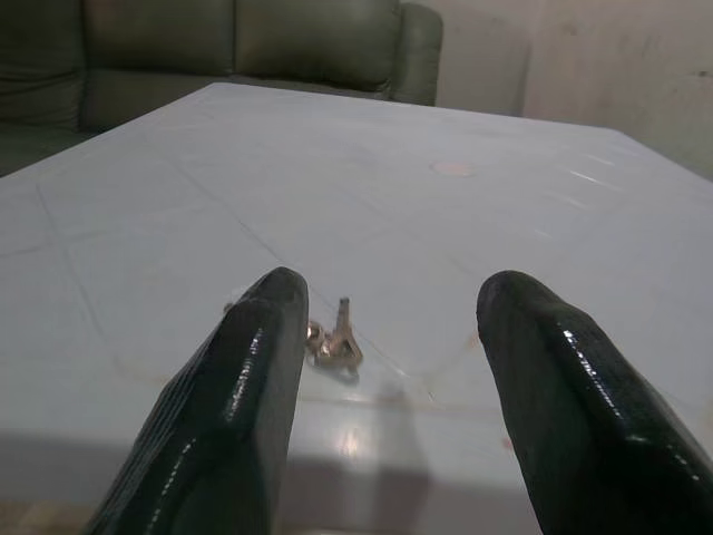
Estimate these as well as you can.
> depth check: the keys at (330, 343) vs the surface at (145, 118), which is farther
the surface at (145, 118)
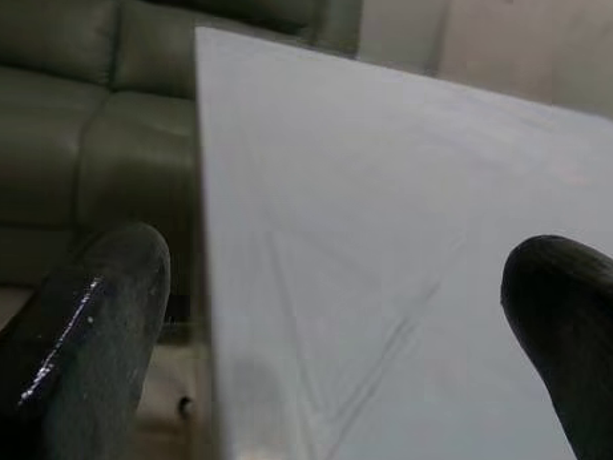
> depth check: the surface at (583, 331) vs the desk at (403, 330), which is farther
the desk at (403, 330)
